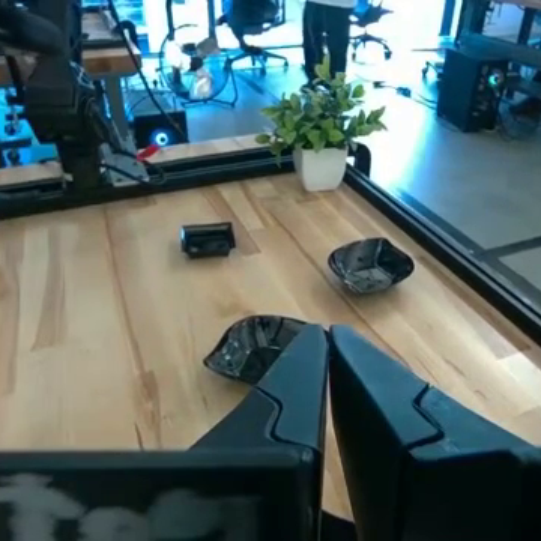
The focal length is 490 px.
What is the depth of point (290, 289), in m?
0.522
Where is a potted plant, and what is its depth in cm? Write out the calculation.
Pixel: (317, 129)
Edge pixels: (293, 155), (360, 86)
Span in pixels = √((360 - 293)² + (155 - 86)²) = 96 px
True span ≈ 13.2 cm
Distance from the camera = focal length · true span / span in pixels = 490 · 13.2 / 96 = 67.4 cm
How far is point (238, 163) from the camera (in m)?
0.777
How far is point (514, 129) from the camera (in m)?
3.465
